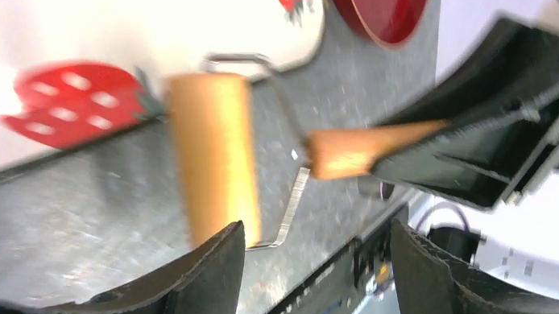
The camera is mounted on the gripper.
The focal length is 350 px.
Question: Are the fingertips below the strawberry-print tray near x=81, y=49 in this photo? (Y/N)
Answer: Y.

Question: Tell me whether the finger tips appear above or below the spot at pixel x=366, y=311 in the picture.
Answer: Above.

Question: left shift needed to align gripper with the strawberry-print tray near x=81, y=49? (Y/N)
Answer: Y.

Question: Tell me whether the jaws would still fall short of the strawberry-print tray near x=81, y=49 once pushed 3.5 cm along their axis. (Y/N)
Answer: Y.

